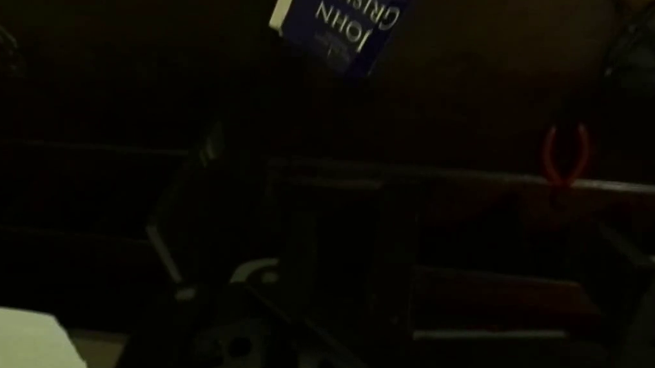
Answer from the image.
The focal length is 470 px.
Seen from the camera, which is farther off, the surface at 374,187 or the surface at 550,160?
The surface at 374,187
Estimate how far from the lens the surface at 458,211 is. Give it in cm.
About 60 centimeters
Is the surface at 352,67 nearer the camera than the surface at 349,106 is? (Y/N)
Y
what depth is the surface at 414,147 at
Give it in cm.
About 54 centimeters
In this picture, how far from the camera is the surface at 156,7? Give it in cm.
About 48 centimeters
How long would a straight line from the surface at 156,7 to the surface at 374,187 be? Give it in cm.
About 32 centimeters
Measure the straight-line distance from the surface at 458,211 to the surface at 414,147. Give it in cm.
About 12 centimeters
